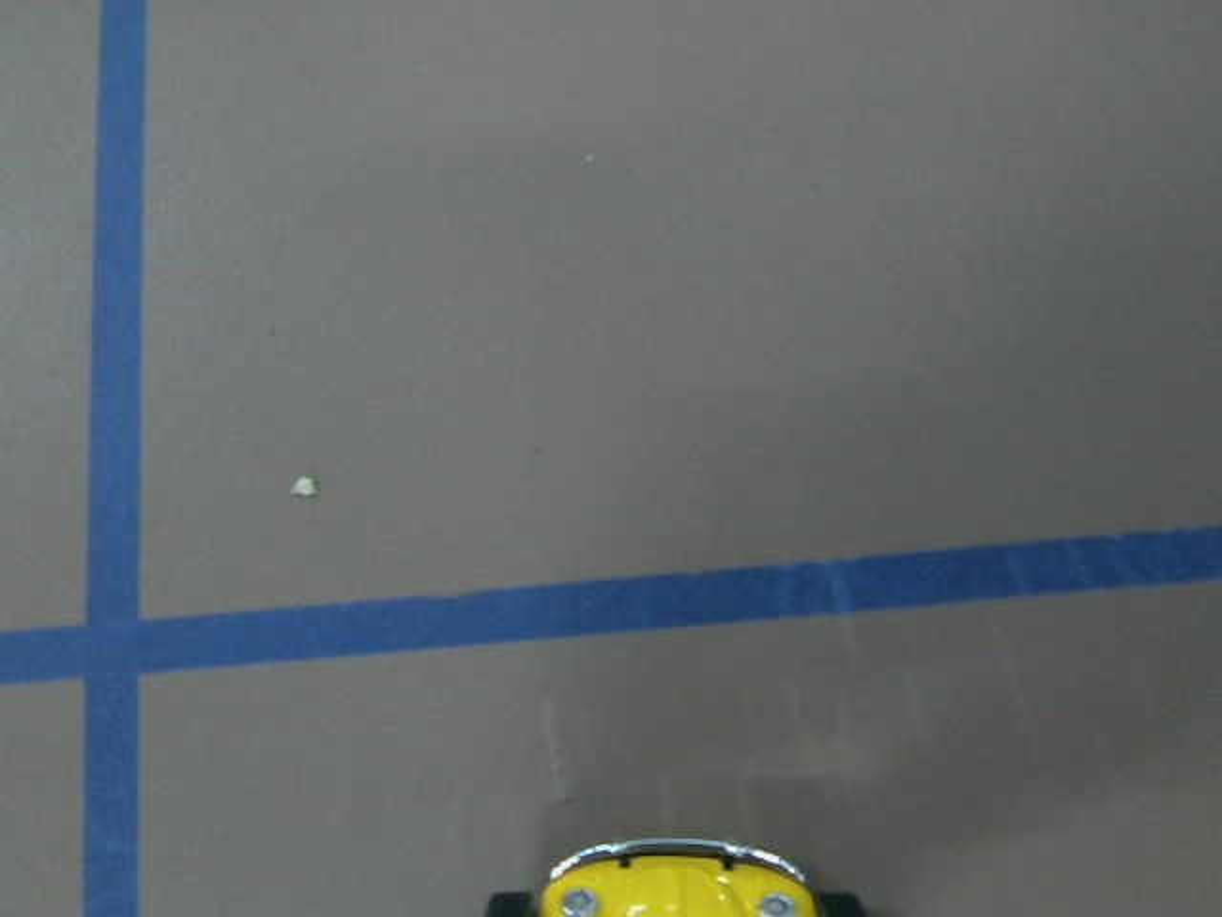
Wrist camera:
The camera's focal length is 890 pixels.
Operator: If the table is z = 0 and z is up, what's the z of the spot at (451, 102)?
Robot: 0.0 centimetres
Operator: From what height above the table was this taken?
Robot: 17.3 centimetres
